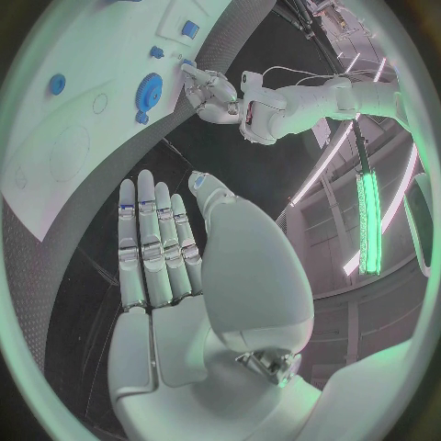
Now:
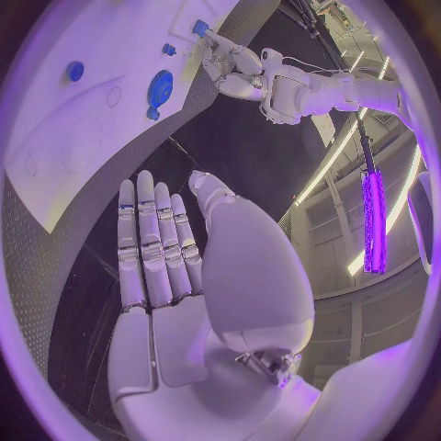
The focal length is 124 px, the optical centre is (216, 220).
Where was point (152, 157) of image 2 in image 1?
[146, 160]
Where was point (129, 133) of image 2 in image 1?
[117, 138]
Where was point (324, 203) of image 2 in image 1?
[319, 204]
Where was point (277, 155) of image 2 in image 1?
[271, 157]
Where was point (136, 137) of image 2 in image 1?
[125, 142]
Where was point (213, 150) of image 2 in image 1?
[207, 152]
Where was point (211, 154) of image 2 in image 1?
[206, 156]
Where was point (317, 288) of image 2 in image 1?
[313, 287]
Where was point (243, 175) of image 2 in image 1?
[237, 177]
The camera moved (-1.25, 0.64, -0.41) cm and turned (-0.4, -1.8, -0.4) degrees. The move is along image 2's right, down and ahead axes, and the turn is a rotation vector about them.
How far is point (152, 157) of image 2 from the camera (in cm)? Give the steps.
Match in image 1: (146, 160)
Lens distortion: too large to triangulate
Estimated depth: about 81.7 cm
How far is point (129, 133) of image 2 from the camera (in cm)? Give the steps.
Match in image 1: (117, 138)
Lens distortion: too large to triangulate
Estimated depth: about 17.1 cm
